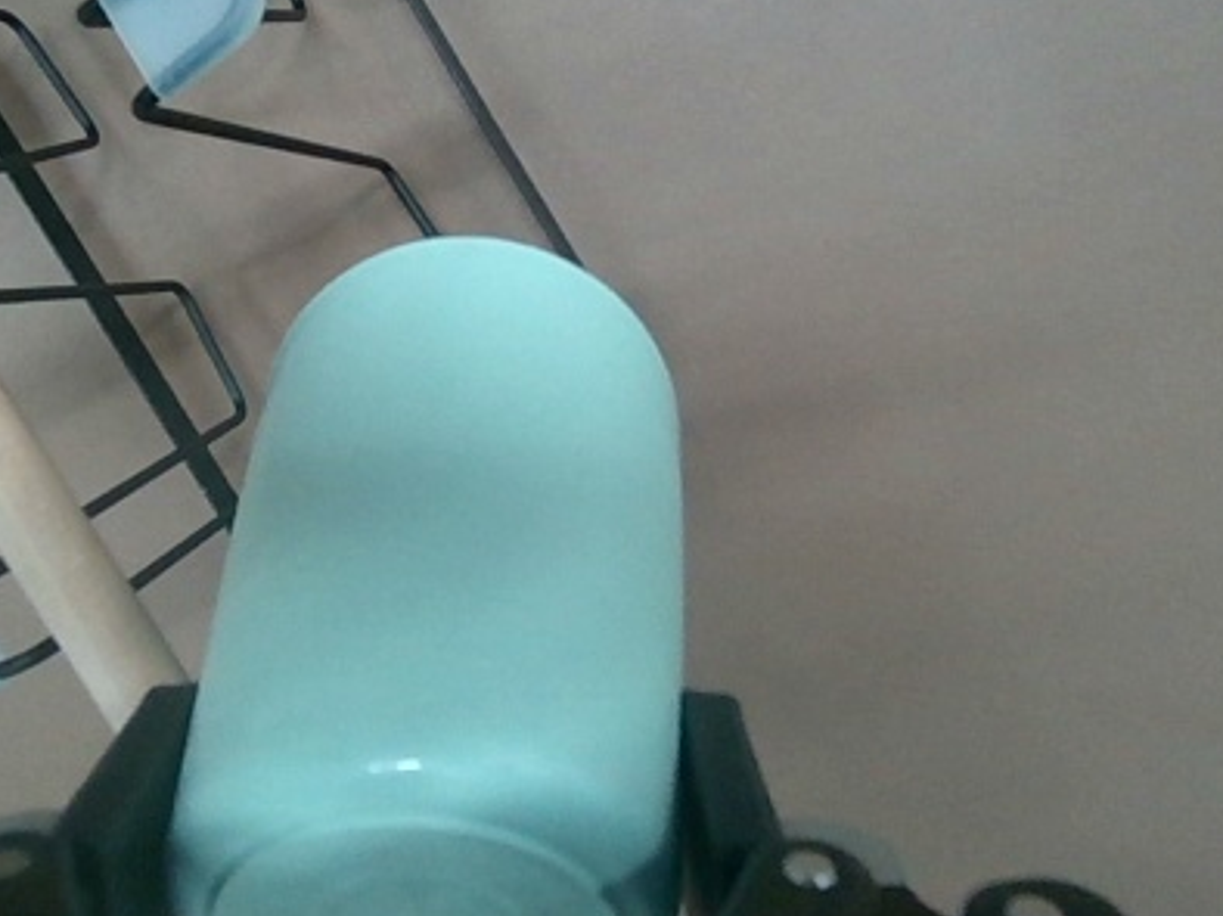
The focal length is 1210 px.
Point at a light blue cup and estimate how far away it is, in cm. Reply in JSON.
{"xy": [420, 843], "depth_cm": 11.7}
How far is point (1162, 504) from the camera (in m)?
0.326
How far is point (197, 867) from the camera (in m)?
0.122
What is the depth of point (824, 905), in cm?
10.8
